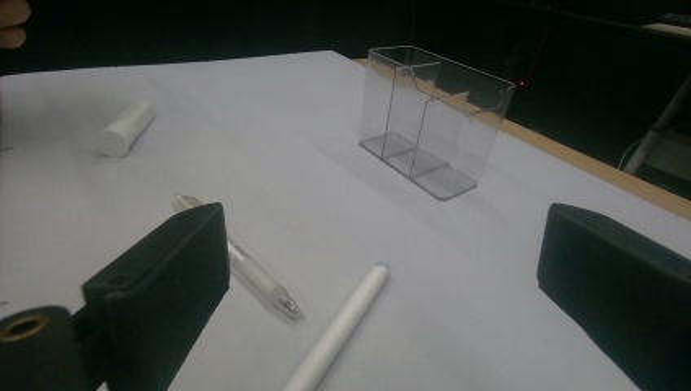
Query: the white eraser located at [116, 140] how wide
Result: About 0.9 inches, judging by the image.
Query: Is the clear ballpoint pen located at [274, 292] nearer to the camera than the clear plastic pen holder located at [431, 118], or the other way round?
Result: the clear ballpoint pen
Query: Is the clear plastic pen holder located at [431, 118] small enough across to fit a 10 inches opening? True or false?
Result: True.
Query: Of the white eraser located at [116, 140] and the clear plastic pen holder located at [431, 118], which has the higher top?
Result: It's the clear plastic pen holder.
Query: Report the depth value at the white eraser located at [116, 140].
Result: Approximately 12.5 inches.
